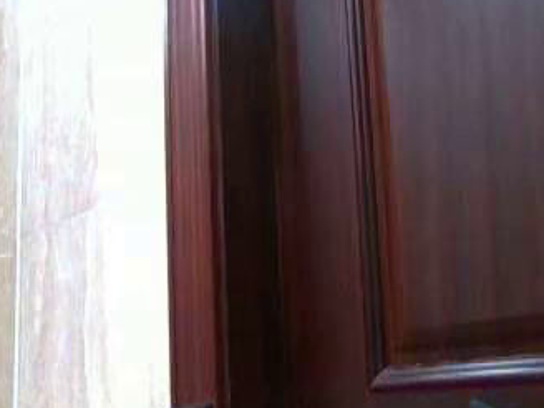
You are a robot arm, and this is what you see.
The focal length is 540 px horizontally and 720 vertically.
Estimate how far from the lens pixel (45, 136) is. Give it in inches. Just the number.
35.9
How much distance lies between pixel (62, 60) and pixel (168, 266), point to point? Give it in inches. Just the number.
16.1
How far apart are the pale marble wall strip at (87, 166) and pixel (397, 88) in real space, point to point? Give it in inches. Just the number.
18.5
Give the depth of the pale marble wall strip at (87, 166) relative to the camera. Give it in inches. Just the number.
32.7
